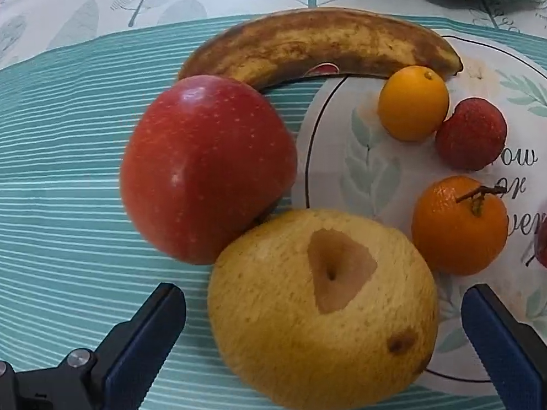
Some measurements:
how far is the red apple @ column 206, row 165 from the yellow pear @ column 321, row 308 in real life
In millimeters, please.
49 mm

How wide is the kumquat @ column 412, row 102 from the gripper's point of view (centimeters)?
3.0 cm

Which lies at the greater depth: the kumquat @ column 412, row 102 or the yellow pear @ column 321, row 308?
the kumquat

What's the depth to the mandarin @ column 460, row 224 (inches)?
4.5 in

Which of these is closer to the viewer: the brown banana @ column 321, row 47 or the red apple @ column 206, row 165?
the red apple

